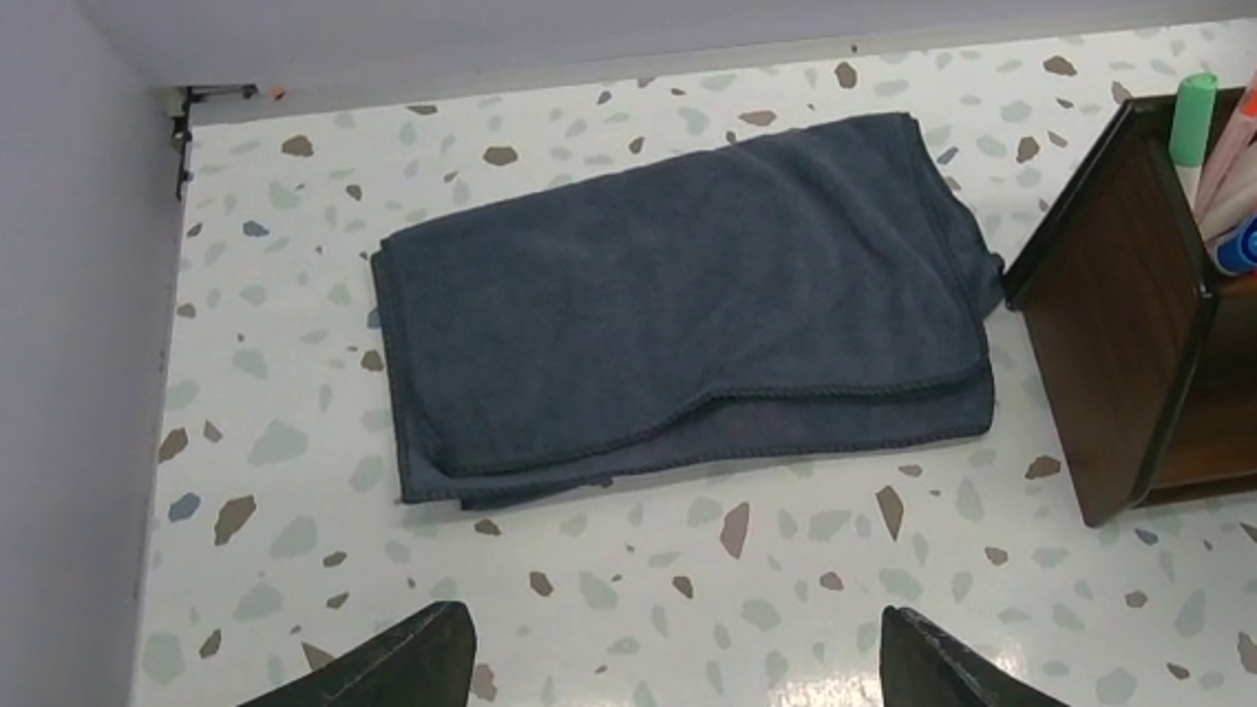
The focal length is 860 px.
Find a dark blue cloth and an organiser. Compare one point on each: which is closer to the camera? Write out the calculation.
Dark blue cloth: at (774, 297), depth: about 43.5 cm
Organiser: at (1185, 374), depth: about 31.6 cm
Compare the depths: 31.6 < 43.5
Answer: organiser
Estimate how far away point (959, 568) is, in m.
0.40
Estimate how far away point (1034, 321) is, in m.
0.42
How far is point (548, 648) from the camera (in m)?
0.39
